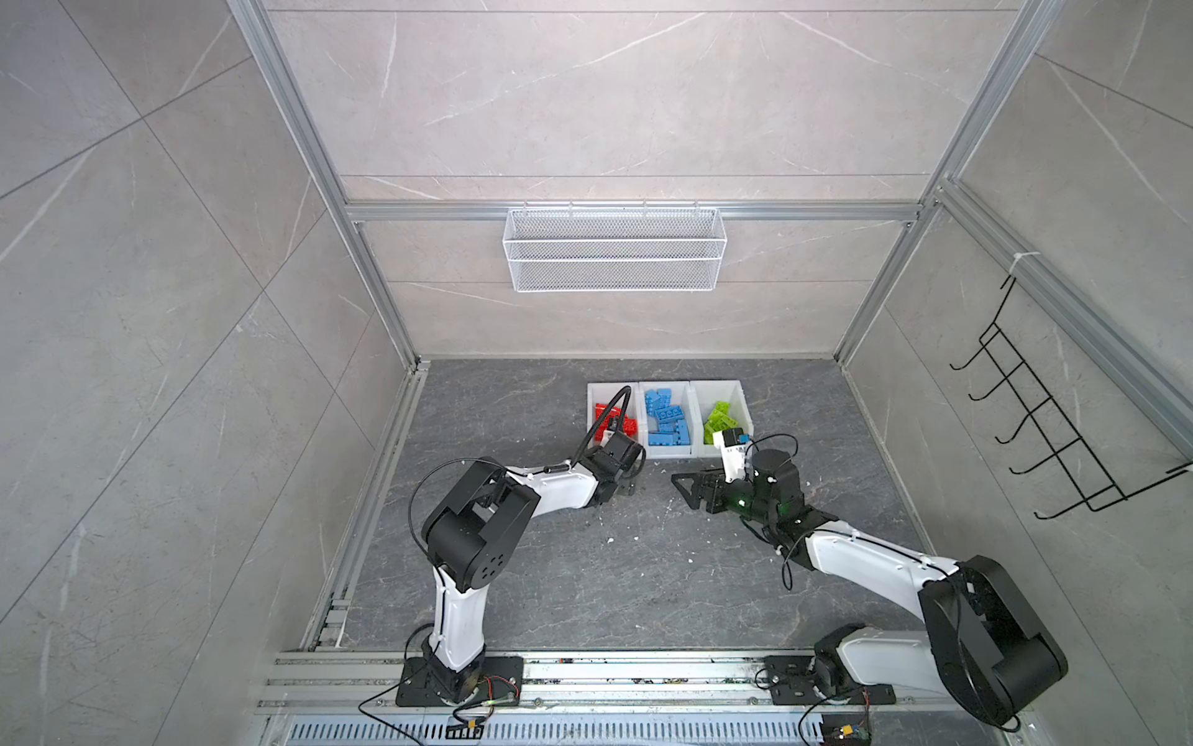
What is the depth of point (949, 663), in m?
0.447
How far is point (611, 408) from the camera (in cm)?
76.2
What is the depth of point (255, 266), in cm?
71.9
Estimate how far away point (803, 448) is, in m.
1.053
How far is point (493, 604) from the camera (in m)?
0.833
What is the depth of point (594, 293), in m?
1.120
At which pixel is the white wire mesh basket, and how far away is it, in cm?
(644, 239), 93.9 cm
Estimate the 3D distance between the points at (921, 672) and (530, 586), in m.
0.608
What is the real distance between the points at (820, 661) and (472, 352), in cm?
104.5
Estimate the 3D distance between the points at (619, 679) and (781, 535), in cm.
37.6
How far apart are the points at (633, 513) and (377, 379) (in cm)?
71.1
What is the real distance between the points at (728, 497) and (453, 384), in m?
0.756
